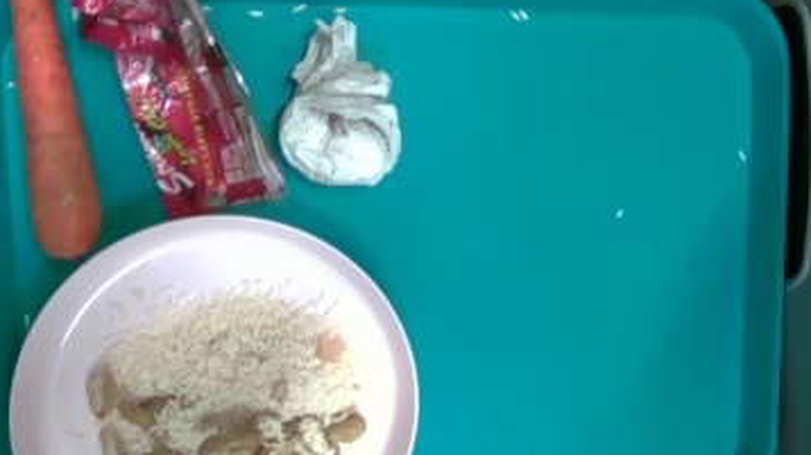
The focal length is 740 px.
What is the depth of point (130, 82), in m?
0.323
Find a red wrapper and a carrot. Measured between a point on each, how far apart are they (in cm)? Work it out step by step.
Red wrapper: at (141, 14), depth ≈ 29.8 cm
Carrot: at (60, 161), depth ≈ 30.9 cm
Difference in the image plane ≈ 7.0 cm
Depth difference = 30.9 - 29.8 = 1.1 cm
Total distance = √(difference in the image plane² + depth difference²) = √(7.0² + 1.1²) = 7.1 cm
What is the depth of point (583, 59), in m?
0.386
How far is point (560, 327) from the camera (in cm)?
39.8
